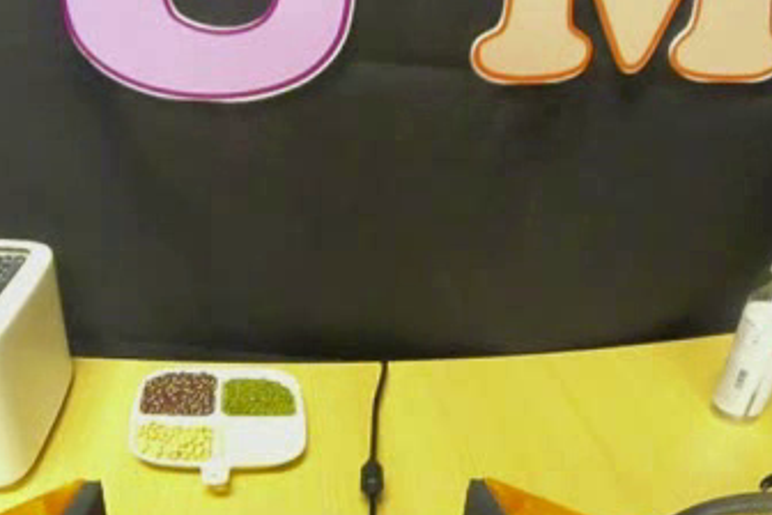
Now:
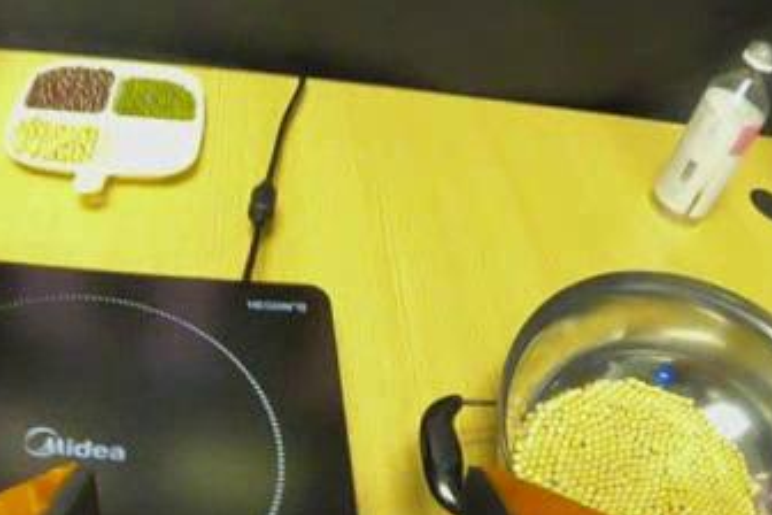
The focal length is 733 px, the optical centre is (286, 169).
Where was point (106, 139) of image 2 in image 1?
[221, 436]
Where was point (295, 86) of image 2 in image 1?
[379, 370]
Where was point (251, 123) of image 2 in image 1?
[347, 410]
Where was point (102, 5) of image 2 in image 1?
[195, 312]
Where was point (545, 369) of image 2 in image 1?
out of view
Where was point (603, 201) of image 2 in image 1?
[669, 423]
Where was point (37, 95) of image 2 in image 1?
[150, 401]
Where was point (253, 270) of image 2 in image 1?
out of view
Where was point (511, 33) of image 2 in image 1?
[565, 287]
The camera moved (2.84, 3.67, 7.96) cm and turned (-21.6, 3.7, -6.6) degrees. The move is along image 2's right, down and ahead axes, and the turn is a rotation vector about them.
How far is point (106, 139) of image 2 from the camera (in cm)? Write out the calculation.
In image 1: (221, 436)
Lens distortion: too large to triangulate
Estimated depth ≈ 57.0 cm
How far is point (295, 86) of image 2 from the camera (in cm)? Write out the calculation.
In image 1: (379, 370)
Lens distortion: too large to triangulate
Estimated depth ≈ 68.0 cm
